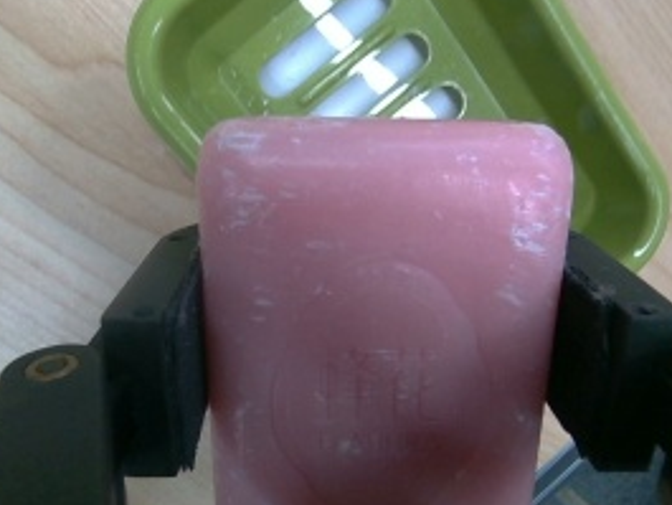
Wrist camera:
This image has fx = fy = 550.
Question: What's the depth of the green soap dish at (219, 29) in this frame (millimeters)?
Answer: Roughly 138 mm.

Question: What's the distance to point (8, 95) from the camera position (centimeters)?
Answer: Roughly 14.5 cm.

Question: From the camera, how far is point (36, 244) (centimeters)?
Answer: Roughly 15.7 cm.

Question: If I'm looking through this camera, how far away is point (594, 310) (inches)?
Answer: Roughly 3.0 in.

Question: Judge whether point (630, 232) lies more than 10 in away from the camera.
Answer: No.

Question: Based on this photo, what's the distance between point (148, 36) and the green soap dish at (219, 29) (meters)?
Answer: Roughly 0.029 m.

